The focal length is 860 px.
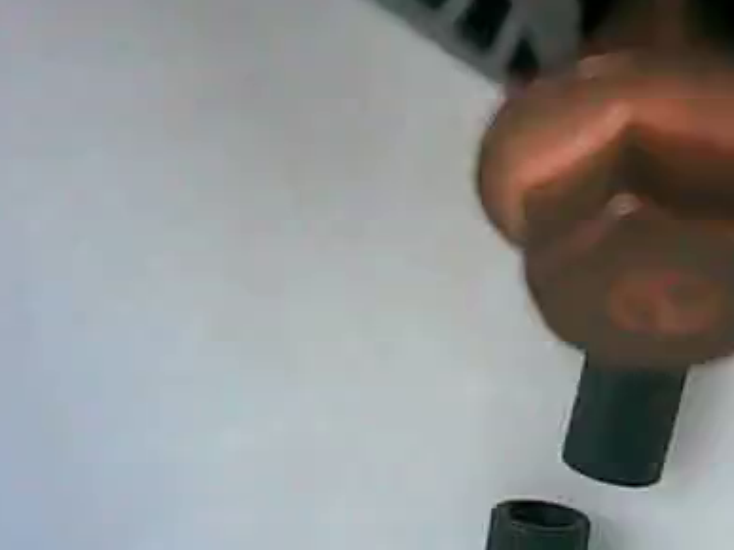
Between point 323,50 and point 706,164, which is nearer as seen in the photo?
point 706,164

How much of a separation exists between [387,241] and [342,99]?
0.183ft

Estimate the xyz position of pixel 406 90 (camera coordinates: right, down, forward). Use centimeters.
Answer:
(1.5, -7.0, 32.4)

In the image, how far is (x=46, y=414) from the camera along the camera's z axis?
0.297 meters

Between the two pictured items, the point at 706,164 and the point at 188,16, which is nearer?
the point at 706,164

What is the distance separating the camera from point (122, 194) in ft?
1.012

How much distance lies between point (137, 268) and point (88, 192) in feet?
0.103

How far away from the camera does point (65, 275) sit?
303mm

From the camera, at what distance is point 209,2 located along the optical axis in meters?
0.319

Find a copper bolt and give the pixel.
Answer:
(659, 215)

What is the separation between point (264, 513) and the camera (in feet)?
0.991

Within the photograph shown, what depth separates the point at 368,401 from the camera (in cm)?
31.1

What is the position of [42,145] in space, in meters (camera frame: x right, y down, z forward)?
(-0.112, -0.045, 0.307)

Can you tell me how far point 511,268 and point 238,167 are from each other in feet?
0.352

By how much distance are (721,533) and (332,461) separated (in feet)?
0.491

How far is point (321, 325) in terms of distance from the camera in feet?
1.023

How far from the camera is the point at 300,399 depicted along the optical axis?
308 mm
